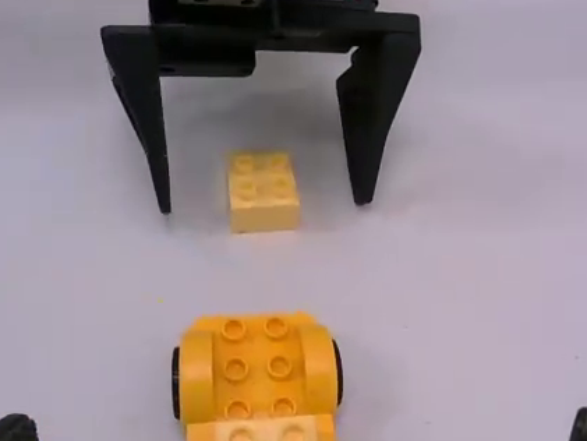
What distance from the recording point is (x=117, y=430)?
0.201m

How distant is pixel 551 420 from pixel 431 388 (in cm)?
5.0

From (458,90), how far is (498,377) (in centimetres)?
19.5

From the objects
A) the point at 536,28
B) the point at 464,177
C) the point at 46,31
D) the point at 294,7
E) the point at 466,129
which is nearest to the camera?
the point at 294,7

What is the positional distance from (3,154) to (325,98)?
0.181 m

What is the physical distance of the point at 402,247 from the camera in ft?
0.876

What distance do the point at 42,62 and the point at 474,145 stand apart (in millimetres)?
263

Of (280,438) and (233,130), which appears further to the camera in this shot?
(233,130)

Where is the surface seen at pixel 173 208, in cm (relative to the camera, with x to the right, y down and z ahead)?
(-5.9, -0.6, 27.0)

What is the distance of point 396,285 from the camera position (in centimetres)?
25.3

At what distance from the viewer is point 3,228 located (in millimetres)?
254

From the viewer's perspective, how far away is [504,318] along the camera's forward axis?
0.246 metres

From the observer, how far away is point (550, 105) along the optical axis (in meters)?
0.351

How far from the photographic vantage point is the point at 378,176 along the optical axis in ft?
0.972

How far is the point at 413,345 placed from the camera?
234 mm

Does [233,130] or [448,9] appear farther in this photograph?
[448,9]

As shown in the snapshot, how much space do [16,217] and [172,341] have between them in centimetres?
10.2

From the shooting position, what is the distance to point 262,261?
0.255 meters

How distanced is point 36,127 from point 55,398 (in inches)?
6.16

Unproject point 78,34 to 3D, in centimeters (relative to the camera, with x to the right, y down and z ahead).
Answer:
(-13.7, -11.9, 35.4)

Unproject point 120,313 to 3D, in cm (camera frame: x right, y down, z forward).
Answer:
(-7.4, 4.0, 23.2)

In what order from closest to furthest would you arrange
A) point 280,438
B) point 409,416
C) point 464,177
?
point 280,438, point 409,416, point 464,177

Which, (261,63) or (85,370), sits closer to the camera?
(85,370)
